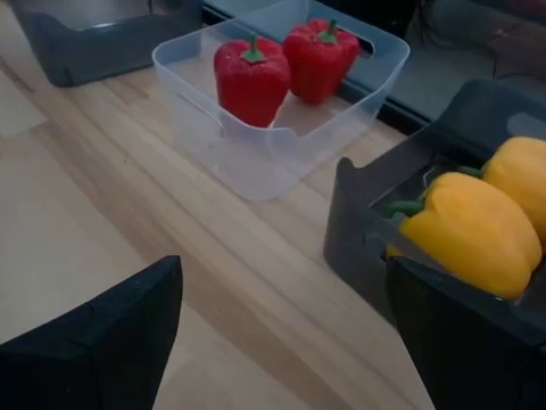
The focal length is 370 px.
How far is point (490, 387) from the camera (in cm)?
6.7
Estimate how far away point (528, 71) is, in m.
2.13
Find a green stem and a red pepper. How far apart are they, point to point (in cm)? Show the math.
Green stem: pixel (251, 56), depth ≈ 31.1 cm
Red pepper: pixel (320, 46), depth ≈ 33.4 cm
Gap in the image plane ≈ 6.5 cm
Depth gap = 33.4 - 31.1 = 2.3 cm
Distance = √(gap in the image plane² + depth gap²) = √(6.5² + 2.3²) = 6.9 cm
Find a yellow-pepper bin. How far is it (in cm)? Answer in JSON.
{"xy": [471, 228], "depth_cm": 20.7}
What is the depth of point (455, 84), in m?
1.98
